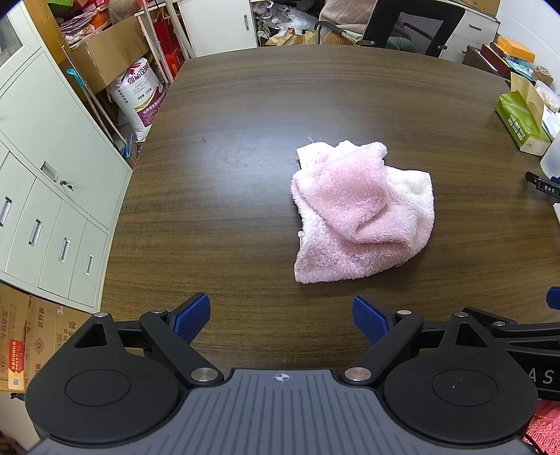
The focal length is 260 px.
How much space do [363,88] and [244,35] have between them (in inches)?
50.44

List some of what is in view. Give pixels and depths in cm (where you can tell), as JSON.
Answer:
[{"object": "dark wooden table", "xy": [228, 157], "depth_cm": 38.7}, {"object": "pink fluffy towel", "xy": [360, 213], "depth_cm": 28.4}, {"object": "black chair", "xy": [413, 25]}]

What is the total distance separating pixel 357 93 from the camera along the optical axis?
43.6cm

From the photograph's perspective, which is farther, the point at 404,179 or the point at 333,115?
the point at 333,115

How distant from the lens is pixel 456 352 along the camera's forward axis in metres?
0.061

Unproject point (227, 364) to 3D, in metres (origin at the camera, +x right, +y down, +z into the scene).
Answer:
(-0.061, 0.145, 0.265)

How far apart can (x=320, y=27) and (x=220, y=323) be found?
130.8 centimetres

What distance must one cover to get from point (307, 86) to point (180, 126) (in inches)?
10.17

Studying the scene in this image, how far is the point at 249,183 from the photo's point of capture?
0.362 m

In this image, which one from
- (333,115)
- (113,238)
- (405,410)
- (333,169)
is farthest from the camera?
(333,115)

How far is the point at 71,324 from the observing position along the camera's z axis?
2.786 ft

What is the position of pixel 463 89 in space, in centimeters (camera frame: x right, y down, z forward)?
(45.1, -36.5, 45.0)

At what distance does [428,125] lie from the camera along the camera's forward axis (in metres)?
0.393

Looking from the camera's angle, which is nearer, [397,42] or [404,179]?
[404,179]

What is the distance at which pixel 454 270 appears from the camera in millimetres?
286

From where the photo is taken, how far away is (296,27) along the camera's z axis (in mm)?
1197

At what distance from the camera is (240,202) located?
0.350 m

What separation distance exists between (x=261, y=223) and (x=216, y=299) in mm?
111
